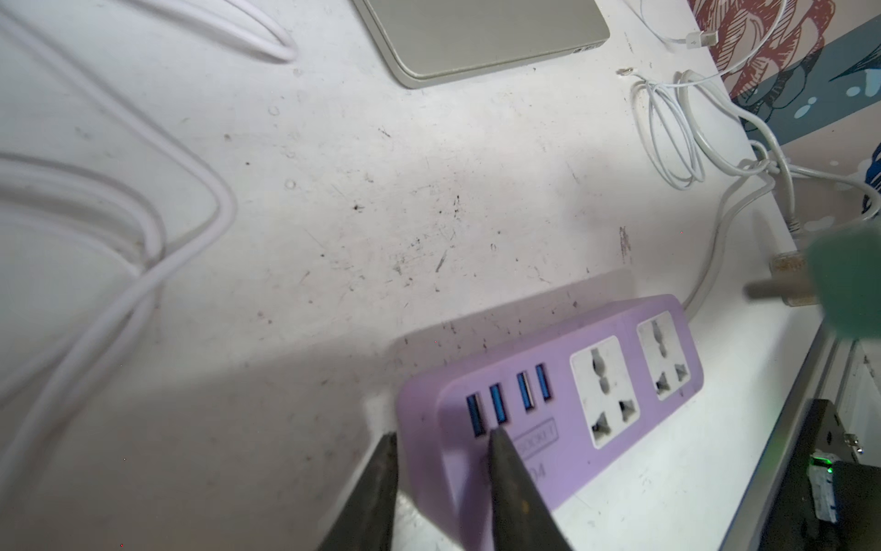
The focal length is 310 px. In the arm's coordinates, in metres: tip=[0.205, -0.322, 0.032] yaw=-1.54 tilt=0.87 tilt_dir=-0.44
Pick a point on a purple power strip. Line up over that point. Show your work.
Purple power strip: at (572, 382)
Going straight down, the gripper lands at: (438, 445)
Gap right in the image: about 0.055 m
Gap up in the image: about 0.015 m
Image right, in the arm's axes = (cos(yaw), sin(yaw)) = (cos(-1.54), sin(-1.54)) = (0.031, -1.000)
Image up, in the arm's axes = (-sin(yaw), cos(yaw)) = (1.000, 0.031)
Move = gap right * image right + gap up * image up = 0.055 * (0.031, -1.000) + 0.015 * (1.000, 0.031) = (0.017, -0.055) m
Goal = tip + move = (0.205, -0.322) + (0.017, -0.055) = (0.222, -0.377) m
Distance to move = sqrt(0.017^2 + (-0.055)^2) = 0.058 m
Already lined up (within 0.02 m)? 0.058 >= 0.02, so no
